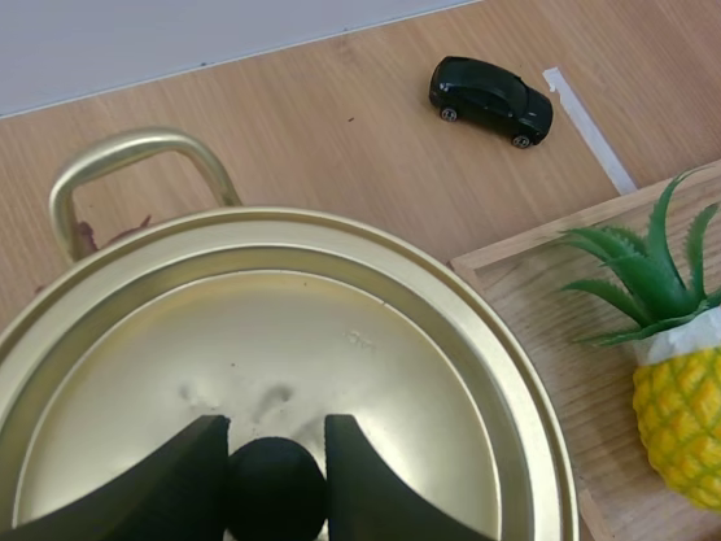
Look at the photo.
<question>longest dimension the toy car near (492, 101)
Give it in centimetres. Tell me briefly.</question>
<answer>The estimate for the length of the toy car near (492, 101) is 6.8 centimeters.</answer>
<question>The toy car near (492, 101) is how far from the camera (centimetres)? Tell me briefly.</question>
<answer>Seen from the camera, the toy car near (492, 101) lies at a depth of 25.6 centimeters.</answer>
